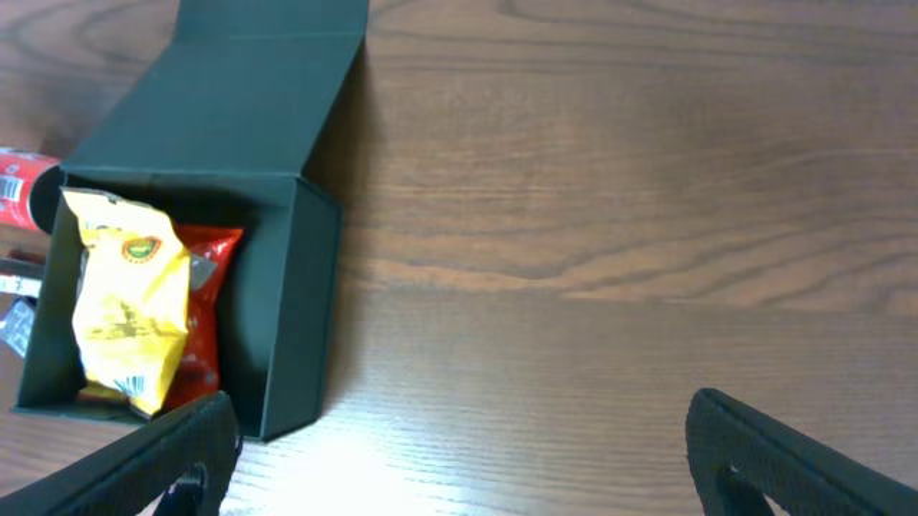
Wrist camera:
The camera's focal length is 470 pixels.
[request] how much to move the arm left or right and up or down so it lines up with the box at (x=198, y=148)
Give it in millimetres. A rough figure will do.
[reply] Approximately 195 millimetres to the left and 0 millimetres up.
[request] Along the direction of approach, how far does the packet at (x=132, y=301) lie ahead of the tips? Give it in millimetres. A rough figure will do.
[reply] Approx. 218 millimetres.
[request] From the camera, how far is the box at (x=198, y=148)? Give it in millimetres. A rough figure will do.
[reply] I'd say 348 millimetres.
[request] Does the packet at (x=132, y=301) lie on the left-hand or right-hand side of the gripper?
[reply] Left, judging by the image.
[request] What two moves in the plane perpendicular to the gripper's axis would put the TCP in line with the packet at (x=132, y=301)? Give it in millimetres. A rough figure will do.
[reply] To line the gripper up with the packet at (x=132, y=301) in its own frame, it should move 235 millimetres to the left and 98 millimetres down.
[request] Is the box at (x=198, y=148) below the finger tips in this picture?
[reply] No.
